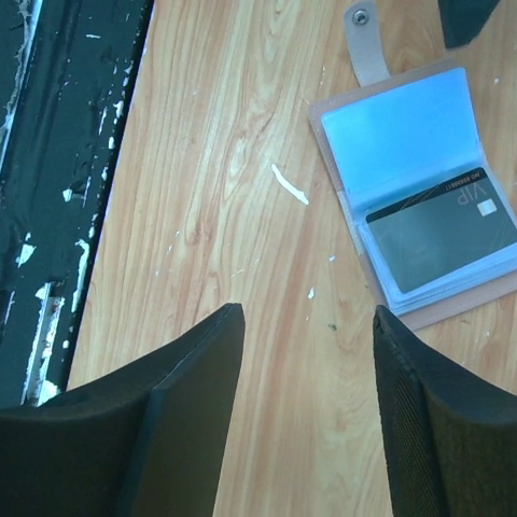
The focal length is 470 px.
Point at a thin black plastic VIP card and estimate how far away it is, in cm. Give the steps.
Position in the image: (438, 231)
Opposite edges: (382, 255), (501, 202)
Size in the image = √((501 - 382)² + (255 - 202)²) = 130 px
Physical size ≈ 8.5 cm
Distance = focal length · physical size / size in the image = 470 · 8.5 / 130 = 30.7 cm
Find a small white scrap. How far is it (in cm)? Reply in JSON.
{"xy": [296, 193], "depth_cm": 30.1}
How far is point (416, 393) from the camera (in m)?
0.080
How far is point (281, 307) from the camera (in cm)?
29.6
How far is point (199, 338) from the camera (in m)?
0.112
